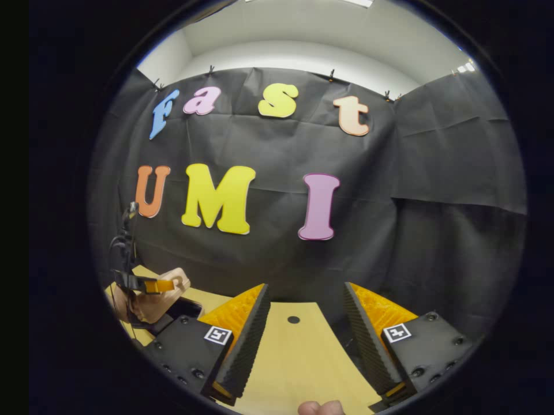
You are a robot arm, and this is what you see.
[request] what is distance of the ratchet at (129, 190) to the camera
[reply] No ratchet in view.
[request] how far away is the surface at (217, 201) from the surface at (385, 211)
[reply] About 82.2 centimeters.
